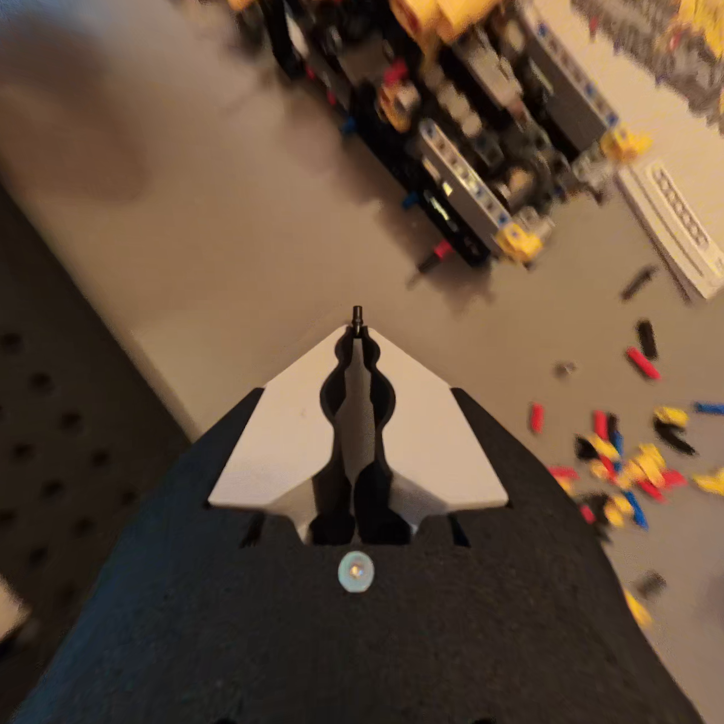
The depth of the surface at (477, 581) is 4.8 centimeters.
Comparing how far the surface at (63, 496) and the surface at (314, 86) are from the camera, the farther is the surface at (314, 86).
The estimated distance from the surface at (78, 540) to the surface at (477, 581) is 17.9 centimeters.
